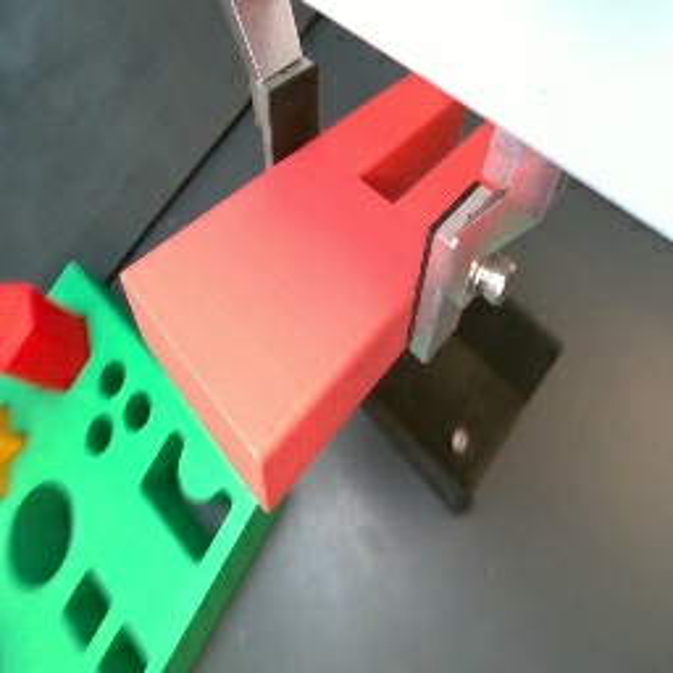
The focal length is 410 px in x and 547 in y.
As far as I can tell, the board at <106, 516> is 28.1 centimetres from the camera.
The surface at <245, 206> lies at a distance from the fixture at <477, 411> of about 21.2 centimetres.
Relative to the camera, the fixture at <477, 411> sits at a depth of 29.0 centimetres.
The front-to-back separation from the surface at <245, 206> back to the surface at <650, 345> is 14.1 centimetres.
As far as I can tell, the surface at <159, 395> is 29.6 centimetres from the camera.
